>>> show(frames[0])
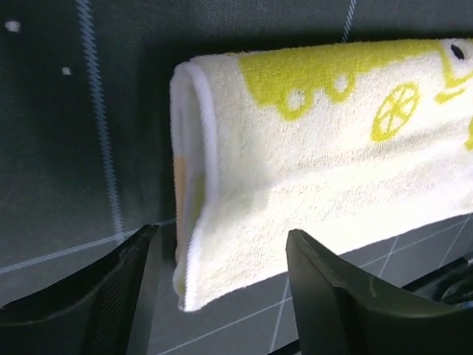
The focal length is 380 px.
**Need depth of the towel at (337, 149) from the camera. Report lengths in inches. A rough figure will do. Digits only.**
6

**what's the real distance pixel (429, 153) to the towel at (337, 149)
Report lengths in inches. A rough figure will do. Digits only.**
3

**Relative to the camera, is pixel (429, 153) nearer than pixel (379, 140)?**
No

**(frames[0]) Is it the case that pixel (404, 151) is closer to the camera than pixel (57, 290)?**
No

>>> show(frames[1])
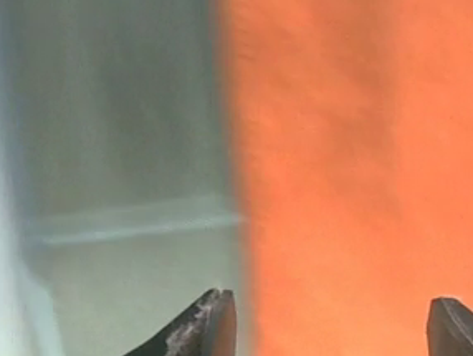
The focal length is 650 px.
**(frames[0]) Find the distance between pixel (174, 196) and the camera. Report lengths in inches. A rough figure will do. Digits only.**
7

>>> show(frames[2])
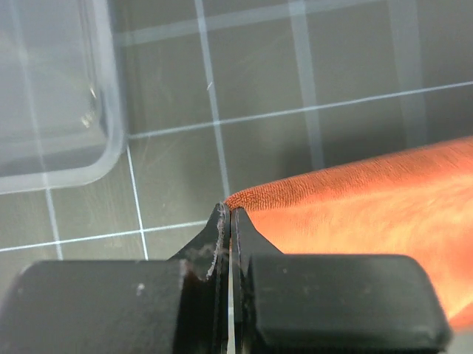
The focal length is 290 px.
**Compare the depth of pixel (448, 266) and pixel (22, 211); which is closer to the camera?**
pixel (448, 266)

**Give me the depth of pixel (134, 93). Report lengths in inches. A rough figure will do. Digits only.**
12

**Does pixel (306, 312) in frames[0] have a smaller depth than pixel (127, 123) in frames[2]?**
Yes

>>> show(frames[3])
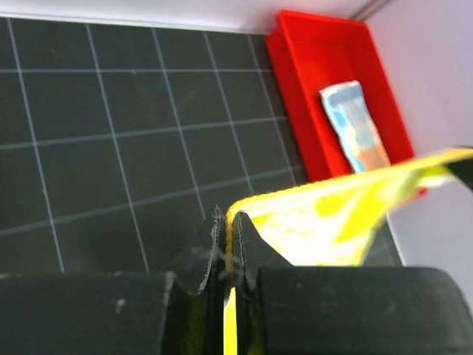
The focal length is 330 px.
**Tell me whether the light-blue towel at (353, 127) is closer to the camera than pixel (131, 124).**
No

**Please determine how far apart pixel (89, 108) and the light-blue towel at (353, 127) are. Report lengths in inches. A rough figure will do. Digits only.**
22

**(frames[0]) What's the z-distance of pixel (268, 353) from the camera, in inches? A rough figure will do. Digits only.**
12

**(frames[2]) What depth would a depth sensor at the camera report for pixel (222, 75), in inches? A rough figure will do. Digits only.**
12

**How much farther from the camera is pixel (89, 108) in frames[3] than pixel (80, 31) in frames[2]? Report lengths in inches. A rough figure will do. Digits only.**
7

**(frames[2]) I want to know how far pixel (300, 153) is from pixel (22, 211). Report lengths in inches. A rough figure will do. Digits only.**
13

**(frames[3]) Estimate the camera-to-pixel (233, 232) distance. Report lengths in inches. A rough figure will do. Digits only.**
5

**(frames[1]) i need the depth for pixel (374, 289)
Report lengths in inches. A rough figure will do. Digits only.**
10

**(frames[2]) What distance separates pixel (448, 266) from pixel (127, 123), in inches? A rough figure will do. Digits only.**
14

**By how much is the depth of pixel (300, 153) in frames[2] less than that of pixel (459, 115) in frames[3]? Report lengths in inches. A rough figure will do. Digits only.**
15

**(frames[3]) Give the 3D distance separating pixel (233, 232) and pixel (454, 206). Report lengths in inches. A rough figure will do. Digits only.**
30

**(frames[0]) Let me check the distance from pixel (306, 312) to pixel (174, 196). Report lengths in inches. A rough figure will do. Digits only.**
3

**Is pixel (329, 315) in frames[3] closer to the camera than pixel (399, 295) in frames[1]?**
Yes

